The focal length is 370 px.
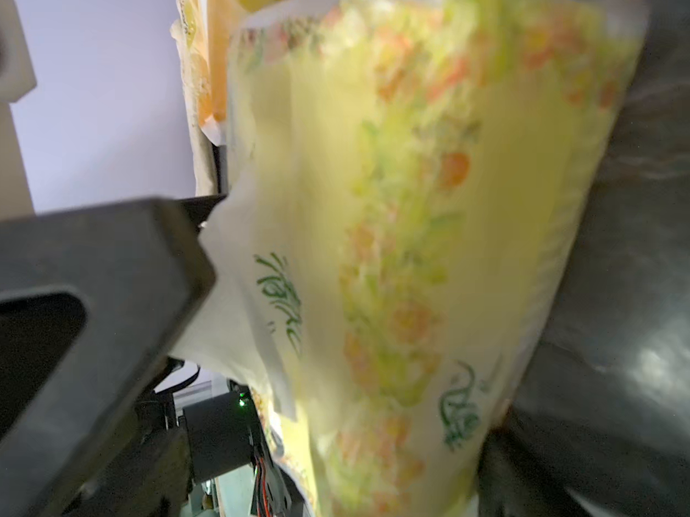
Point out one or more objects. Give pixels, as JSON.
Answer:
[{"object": "pack", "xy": [427, 237]}]

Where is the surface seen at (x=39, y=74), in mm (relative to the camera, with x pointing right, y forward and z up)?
(-347, 395, 194)

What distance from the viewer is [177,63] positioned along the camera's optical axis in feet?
1.48

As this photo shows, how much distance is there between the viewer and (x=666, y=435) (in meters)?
0.07

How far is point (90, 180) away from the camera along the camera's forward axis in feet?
1.50

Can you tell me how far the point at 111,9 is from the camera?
40.1 centimetres

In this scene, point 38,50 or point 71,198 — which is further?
point 71,198

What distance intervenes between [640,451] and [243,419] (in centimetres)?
33.3

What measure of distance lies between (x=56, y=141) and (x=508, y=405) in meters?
0.54

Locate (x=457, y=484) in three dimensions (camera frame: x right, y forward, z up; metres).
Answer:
(0.025, 0.087, -0.047)

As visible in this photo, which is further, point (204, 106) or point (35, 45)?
point (35, 45)

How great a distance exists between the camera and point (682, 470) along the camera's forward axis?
64 millimetres

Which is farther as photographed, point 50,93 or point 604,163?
point 50,93

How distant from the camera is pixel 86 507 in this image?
69 millimetres

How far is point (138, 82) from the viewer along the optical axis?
0.44 m

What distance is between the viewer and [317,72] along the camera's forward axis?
0.201 feet
